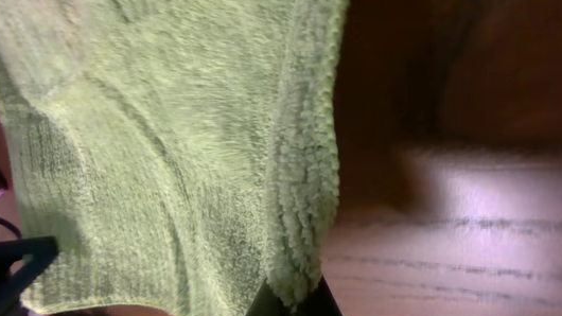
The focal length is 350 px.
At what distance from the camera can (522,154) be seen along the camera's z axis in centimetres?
8.6

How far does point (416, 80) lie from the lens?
9.4 centimetres

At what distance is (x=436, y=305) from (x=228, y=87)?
0.367 ft

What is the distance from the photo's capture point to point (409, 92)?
9.7cm

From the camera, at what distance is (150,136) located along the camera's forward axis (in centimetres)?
17.6

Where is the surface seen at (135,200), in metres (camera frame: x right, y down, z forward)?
(-0.087, 0.026, 0.207)

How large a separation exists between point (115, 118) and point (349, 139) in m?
0.135

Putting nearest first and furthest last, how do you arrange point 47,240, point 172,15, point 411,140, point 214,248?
point 411,140 < point 172,15 < point 214,248 < point 47,240

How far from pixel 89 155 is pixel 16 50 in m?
0.088

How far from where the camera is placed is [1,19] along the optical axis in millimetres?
231

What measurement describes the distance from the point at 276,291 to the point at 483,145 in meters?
0.066

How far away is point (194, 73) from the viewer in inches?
5.61

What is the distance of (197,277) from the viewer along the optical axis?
190mm

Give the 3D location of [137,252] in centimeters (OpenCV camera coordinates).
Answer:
(-8.9, 5.9, 21.5)

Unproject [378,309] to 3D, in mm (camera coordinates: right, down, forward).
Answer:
(40, 62, 139)

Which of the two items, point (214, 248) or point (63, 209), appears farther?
point (63, 209)

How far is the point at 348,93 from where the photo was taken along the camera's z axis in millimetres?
108

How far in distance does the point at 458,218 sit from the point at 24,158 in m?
0.302

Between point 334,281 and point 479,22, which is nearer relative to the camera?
point 479,22

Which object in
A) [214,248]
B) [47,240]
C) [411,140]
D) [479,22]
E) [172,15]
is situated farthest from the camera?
[47,240]

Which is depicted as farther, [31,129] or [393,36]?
[31,129]

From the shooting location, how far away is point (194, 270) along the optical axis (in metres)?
0.190

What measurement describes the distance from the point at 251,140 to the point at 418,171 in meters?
0.063
